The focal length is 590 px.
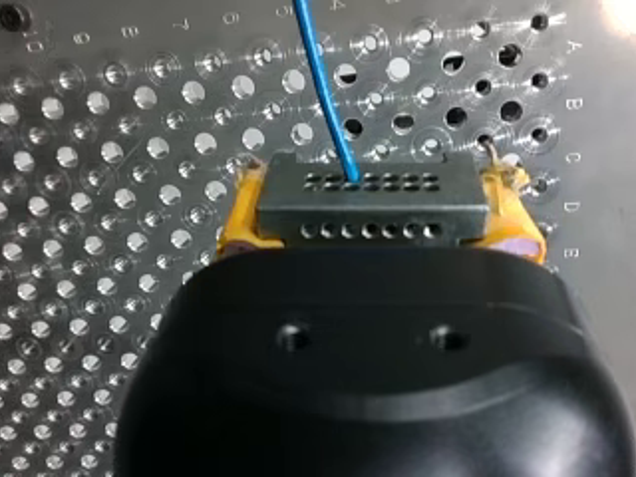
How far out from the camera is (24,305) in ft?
0.990

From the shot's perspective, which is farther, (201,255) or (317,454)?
(201,255)

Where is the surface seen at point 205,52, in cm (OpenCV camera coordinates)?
(-4.3, -7.2, 23.4)

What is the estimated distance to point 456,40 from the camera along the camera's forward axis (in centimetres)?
21.9

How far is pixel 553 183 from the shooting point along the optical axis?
23.5cm

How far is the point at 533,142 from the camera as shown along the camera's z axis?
0.230 m

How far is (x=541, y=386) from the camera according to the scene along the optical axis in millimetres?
72

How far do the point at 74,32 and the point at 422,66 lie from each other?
0.444 feet

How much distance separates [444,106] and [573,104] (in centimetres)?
4.8

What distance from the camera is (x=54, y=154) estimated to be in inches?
10.37

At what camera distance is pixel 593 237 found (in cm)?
24.4

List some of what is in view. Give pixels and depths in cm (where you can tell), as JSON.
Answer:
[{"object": "blue cable", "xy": [326, 94]}, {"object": "grey connector", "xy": [374, 183], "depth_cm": 13.2}]

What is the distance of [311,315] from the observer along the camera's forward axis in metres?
0.082

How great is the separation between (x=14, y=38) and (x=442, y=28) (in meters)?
0.167

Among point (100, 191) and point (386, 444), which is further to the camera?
point (100, 191)

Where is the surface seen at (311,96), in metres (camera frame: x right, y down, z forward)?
(-0.003, -0.056, 0.236)

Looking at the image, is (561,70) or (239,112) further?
(239,112)

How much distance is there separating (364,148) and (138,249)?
0.115 meters
